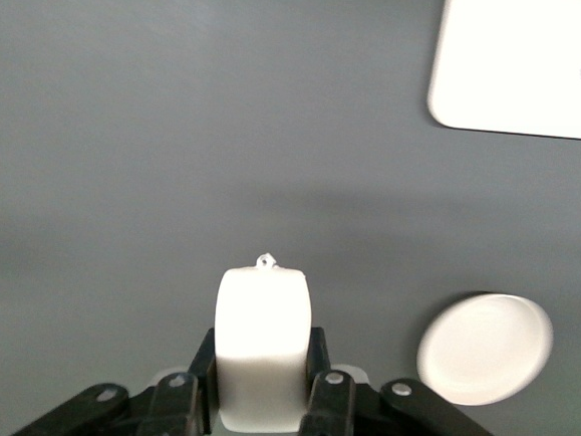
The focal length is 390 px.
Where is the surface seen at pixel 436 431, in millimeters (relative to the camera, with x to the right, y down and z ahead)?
(35, 51, 93)

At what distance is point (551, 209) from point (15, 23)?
2.305 ft

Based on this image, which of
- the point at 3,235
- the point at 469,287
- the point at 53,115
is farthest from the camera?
the point at 469,287

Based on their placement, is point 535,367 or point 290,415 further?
point 535,367

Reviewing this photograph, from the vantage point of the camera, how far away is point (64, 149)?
46.0cm

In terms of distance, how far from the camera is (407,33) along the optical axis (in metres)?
0.455

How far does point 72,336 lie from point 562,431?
0.823 m

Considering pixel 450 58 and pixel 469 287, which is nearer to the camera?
pixel 450 58

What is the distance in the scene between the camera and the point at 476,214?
53.4 cm

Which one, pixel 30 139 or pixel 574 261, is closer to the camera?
pixel 30 139

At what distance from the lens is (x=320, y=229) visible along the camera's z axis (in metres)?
0.521

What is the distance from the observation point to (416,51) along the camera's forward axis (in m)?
0.462

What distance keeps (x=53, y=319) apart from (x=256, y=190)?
12.99 inches

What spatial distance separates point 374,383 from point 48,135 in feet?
1.870

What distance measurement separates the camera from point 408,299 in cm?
56.7

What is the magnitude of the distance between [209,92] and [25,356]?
0.444 m

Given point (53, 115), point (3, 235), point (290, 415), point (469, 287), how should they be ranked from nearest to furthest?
1. point (290, 415)
2. point (53, 115)
3. point (3, 235)
4. point (469, 287)

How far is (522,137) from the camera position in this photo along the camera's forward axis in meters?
0.507

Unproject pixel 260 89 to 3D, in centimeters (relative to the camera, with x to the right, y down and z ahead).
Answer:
(-3.6, -15.1, 46.0)

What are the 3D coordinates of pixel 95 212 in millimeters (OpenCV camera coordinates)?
(-244, -7, 486)

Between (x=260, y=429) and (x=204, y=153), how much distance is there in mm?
384

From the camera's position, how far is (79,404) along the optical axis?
0.107m

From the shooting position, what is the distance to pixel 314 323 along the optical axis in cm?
56.4
